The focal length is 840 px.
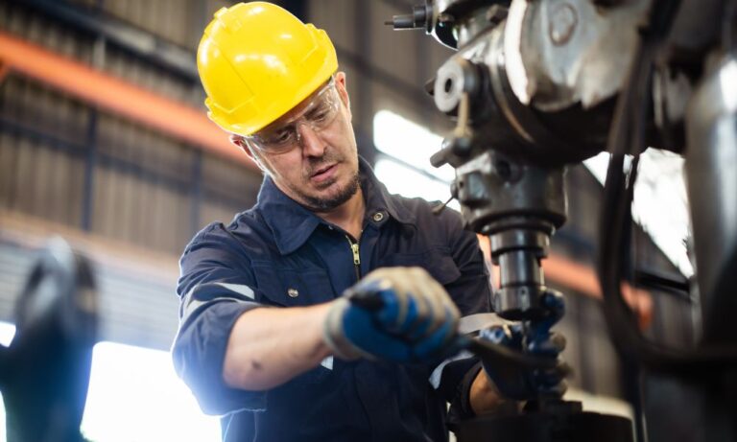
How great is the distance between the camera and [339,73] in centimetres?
189

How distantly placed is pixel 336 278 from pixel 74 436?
2.48ft

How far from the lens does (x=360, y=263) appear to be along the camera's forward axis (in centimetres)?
159

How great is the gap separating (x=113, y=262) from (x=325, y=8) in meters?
2.87

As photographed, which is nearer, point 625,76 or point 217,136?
point 625,76

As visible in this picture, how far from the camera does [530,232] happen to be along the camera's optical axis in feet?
3.63

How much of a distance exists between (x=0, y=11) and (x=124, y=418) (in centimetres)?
229

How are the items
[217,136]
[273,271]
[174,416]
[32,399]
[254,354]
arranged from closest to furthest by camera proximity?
[32,399] < [254,354] < [273,271] < [174,416] < [217,136]

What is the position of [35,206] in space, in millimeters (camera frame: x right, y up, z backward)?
(-1768, 77, -4453)

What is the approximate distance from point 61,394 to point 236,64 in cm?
93

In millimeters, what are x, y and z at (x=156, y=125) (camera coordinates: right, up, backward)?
(-1149, 521, -4547)

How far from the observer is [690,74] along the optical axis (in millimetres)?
853

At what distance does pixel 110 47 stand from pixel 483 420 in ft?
14.3

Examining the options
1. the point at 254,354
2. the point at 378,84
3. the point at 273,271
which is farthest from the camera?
the point at 378,84

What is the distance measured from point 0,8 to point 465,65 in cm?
405

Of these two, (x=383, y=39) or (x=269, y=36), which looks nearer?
(x=269, y=36)

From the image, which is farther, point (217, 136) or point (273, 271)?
point (217, 136)

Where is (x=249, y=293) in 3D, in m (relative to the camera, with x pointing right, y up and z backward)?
(-0.20, -0.12, -1.38)

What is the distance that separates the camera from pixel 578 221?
798cm

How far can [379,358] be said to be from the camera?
3.19 feet

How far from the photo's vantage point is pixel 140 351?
4258 millimetres

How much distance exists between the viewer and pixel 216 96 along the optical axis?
169 cm

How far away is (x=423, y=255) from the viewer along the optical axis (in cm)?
164
